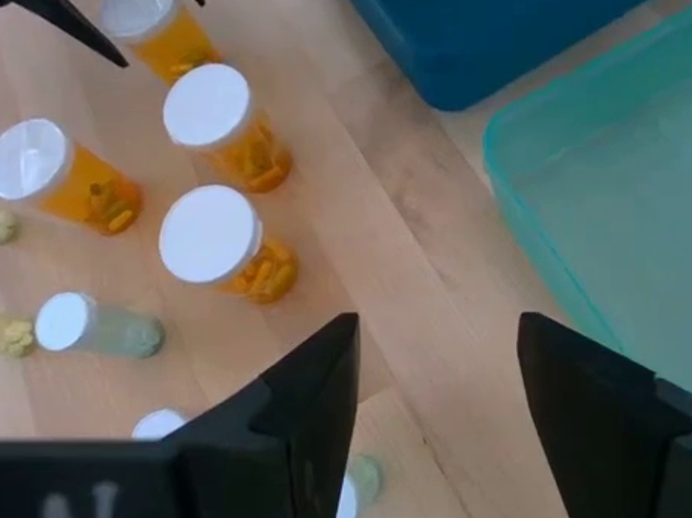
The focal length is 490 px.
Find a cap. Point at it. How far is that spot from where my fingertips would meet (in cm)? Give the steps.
Where the fingertips would meet: pixel (439, 334), depth ≈ 10.9 cm
Cap: pixel (212, 221), depth ≈ 20.5 cm
Forward = object depth − fingertip depth = 20.5 − 10.9 = 9.6 cm
Right of the fingertips ≈ -8.6 cm
Down from the fingertips ≈ -3.1 cm
Distance = √(forward² + right² + down²) = √(9.6² + (-8.6)² + (-3.1)²) = 13.3 cm
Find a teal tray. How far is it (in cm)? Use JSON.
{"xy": [683, 164], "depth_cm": 24.6}
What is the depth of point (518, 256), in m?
0.246
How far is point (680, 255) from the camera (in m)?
0.233
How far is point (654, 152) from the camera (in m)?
0.250
